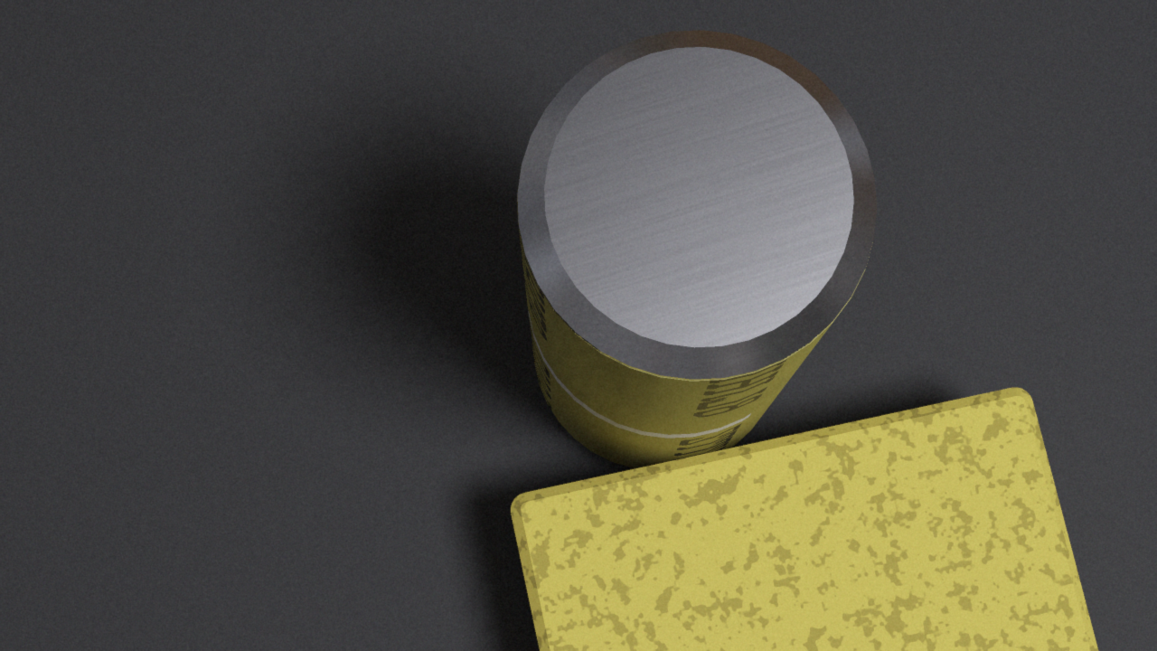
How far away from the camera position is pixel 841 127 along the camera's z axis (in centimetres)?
27.1

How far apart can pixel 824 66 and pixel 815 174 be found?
14.9 centimetres

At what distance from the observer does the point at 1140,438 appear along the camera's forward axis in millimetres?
397

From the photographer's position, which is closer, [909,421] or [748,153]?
[748,153]

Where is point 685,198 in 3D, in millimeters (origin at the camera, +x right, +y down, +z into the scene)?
(16, -18, 268)

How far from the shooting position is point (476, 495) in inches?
15.52

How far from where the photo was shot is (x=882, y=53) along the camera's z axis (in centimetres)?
41.3

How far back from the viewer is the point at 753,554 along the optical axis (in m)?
0.357

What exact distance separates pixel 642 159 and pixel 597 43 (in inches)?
5.85

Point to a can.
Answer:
[687, 240]

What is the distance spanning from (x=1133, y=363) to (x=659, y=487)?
11.5cm

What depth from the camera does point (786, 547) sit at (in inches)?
14.05

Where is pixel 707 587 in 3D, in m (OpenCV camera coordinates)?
(0.025, 0.050, 0.355)

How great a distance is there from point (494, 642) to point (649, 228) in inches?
5.84

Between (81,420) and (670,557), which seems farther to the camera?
(81,420)

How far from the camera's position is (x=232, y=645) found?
38.8 cm

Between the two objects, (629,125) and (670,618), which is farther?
(670,618)

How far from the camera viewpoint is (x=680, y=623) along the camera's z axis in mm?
354
